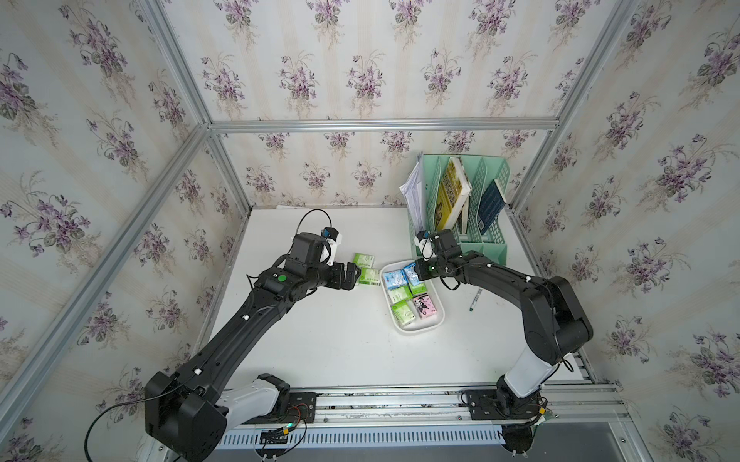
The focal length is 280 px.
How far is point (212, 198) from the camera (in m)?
1.022
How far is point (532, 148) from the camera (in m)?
1.051
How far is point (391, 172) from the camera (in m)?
1.146
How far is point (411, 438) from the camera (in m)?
0.711
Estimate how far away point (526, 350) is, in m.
0.557
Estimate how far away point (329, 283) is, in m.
0.688
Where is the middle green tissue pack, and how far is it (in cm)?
(399, 293), 93.2 cm
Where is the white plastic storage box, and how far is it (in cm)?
(414, 303), 92.0 cm
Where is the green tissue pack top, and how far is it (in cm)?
(361, 260), 102.5 cm
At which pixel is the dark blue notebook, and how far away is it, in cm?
(493, 202), 106.1 cm
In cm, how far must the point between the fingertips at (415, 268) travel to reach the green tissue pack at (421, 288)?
6.9
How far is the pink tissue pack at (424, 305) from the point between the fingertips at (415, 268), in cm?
12.5
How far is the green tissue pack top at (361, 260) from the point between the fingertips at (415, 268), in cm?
20.1
